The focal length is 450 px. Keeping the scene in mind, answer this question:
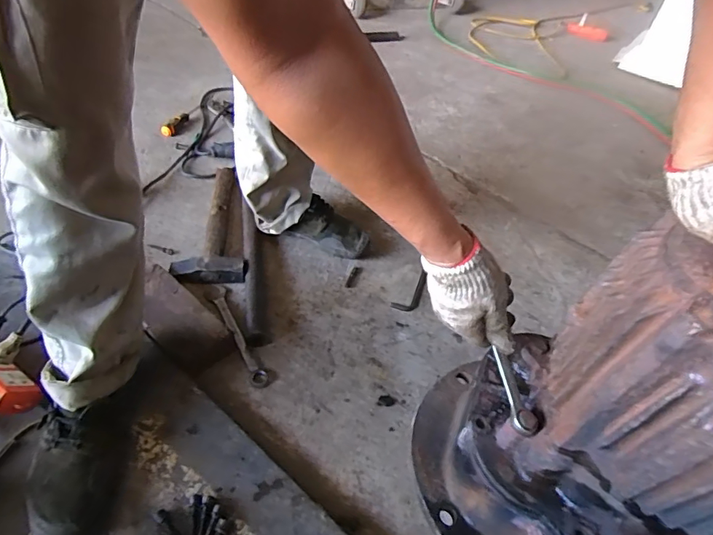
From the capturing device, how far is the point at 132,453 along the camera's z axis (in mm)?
591

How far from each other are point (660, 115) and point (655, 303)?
69.39 inches

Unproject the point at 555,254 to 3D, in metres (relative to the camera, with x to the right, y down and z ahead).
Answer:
(0.437, -0.030, 1.034)

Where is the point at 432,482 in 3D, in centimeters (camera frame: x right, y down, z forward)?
(9.1, 26.2, 55.8)

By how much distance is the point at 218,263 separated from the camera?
0.825 m

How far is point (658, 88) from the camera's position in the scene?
1787 mm

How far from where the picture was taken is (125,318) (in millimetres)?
547

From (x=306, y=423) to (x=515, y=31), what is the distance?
6.118 ft

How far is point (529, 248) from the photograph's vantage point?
1027 mm

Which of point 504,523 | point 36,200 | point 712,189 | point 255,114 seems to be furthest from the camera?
point 255,114

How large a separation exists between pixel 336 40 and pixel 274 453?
560 millimetres

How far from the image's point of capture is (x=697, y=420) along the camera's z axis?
305 millimetres

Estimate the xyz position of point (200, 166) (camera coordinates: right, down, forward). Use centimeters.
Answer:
(-37.7, -24.3, 106.7)

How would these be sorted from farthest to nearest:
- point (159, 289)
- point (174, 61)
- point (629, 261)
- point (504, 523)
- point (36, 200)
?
point (174, 61), point (159, 289), point (504, 523), point (36, 200), point (629, 261)

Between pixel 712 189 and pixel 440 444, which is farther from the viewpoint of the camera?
pixel 440 444

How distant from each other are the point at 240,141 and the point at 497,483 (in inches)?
24.73

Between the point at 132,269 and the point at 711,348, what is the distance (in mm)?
543

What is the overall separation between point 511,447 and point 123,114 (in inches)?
20.13

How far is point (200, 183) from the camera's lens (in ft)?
3.421

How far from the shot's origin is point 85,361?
1.706 feet

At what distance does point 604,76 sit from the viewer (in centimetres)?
181.0

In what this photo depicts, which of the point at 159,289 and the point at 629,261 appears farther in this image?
the point at 159,289

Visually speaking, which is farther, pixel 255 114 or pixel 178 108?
pixel 178 108
